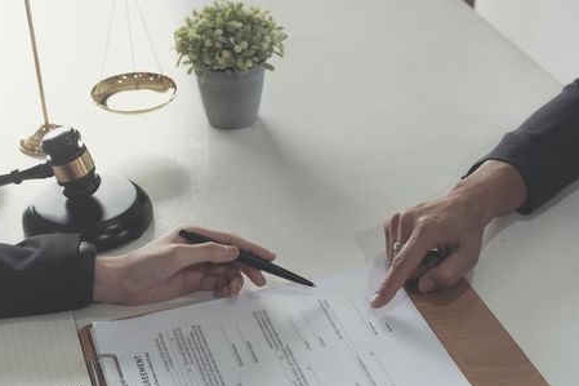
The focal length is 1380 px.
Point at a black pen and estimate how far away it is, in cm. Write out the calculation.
Pixel: (249, 258)
Opposite edges: (179, 231), (312, 285)
Apparent size = √((312 - 179)² + (285 - 231)²) = 144 px
Actual size ≈ 14.1 cm
Distance = focal length × actual size / apparent size = 1380 × 14.1 / 144 = 135.1 cm
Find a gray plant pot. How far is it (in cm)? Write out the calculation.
Pixel: (231, 97)
Opposite edges: (204, 105), (262, 88)
Apparent size = √((262 - 204)² + (105 - 88)²) = 60 px
Actual size ≈ 7.0 cm
Distance = focal length × actual size / apparent size = 1380 × 7.0 / 60 = 161.0 cm
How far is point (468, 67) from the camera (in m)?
1.76
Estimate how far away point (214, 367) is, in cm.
127.1
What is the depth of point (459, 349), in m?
1.29
